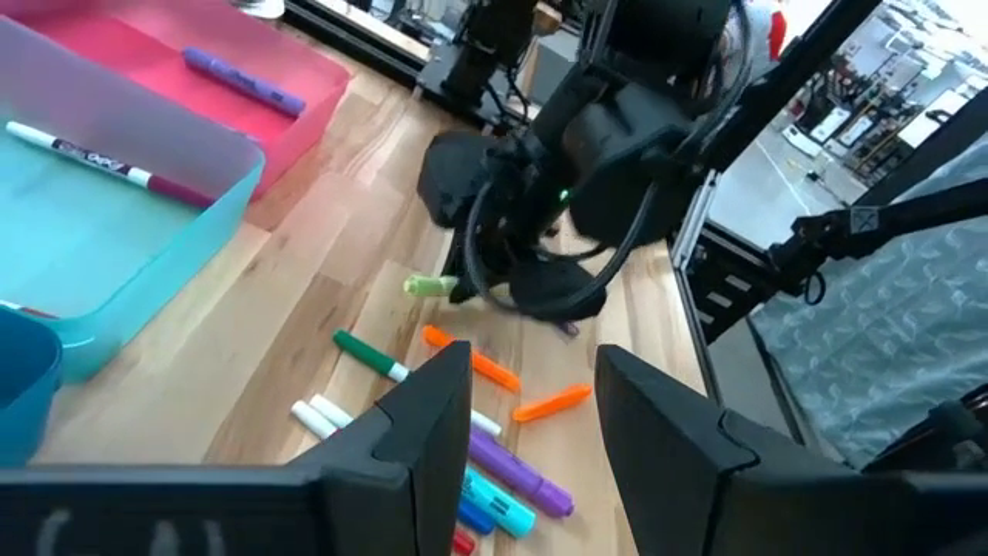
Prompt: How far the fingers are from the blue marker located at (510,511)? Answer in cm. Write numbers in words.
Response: twenty-four centimetres

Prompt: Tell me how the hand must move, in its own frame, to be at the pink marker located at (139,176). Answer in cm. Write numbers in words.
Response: left by twenty-seven centimetres, then up by one centimetre, then forward by twenty-six centimetres

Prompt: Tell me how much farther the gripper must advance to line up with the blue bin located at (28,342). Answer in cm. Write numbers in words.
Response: nine centimetres

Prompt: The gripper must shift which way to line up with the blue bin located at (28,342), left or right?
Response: left

